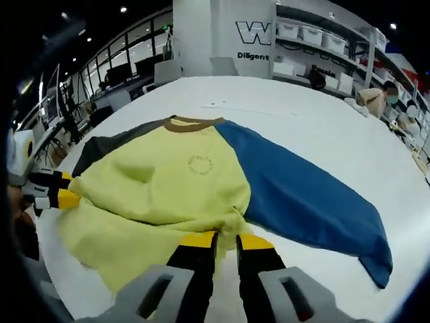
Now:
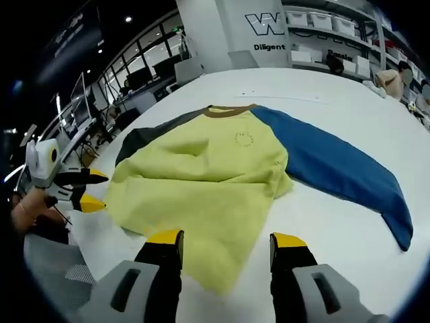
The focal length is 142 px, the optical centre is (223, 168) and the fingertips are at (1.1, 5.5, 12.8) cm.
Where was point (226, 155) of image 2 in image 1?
[176, 187]
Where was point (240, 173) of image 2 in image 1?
[188, 218]
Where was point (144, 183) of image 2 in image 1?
[90, 212]
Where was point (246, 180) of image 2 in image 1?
[194, 227]
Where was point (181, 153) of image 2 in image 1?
[129, 177]
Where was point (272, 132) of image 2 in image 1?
[235, 158]
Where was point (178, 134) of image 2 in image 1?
[132, 149]
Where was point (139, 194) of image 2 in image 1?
[86, 226]
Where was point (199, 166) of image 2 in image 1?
[143, 200]
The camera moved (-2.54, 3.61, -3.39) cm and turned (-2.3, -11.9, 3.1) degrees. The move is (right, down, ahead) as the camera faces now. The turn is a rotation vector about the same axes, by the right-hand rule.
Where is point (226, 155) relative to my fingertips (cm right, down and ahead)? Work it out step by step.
Same point in image 1: (176, 187)
Lens distortion: small
With the camera's turn undone = (176, 187) rotated by (2.3, 11.9, -3.1) degrees = (208, 182)
Shift in y = 182 - 155 = 27 px
Pixels from centre = 182 - 168 = 14 px
Depth = (focal length * move down - pixels from centre * move ahead) / shift = (142 * 3.61 - 14 * (-3.39)) / 27 = (512.62 - (-47.46)) / 27 = 560.08 / 27 = 20.7 cm
Right of the camera = (x - centre x) * depth / focal length = (226 - 223) * 20.7 / 142 = 0.4 cm
Down from the camera = (y - centre y) * depth / focal length = (155 - 168) * 20.7 / 142 = -1.9 cm
Offset = (right, down, depth) - fingertips = (0.4, -1.9, 20.7) - (1.1, 5.5, 12.8) = (-0.7, -7.4, 7.9) cm
Between the fingers? no
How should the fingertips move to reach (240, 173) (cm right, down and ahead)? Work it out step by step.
Same point in image 1: (188, 218)
Lens distortion: small
With the camera's turn undone = (188, 218) rotated by (2.3, 11.9, -3.1) degrees = (221, 211)
Shift in y = 211 - 173 = 38 px
Pixels from centre = 211 - 168 = 43 px
Depth = (focal length * move down - pixels from centre * move ahead) / shift = (142 * 3.61 - 43 * (-3.39)) / 38 = (512.62 - (-145.77)) / 38 = 658.39 / 38 = 17.3 cm
Right of the camera ~ 2.2 cm
Down from the camera ~ 0.7 cm
Offset = (right, down, depth) - fingertips = (2.2, 0.7, 17.3) - (1.1, 5.5, 12.8) = (1.1, -4.8, 4.5) cm
Between the fingers? no
